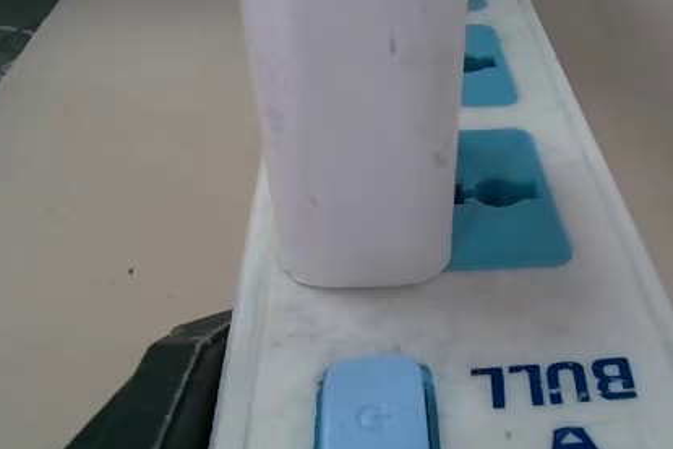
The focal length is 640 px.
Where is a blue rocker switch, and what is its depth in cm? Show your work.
Position in the image: (372, 440)
Endpoints: (318, 443), (428, 438)
Apparent span = √((428 − 318)² + (443 − 438)²) = 110 px
Physical span ≈ 1.1 cm
Distance = focal length × physical span / apparent span = 640 × 1.1 / 110 = 6.4 cm
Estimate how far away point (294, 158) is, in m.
0.071
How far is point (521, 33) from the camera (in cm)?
13.3
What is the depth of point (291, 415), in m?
0.069
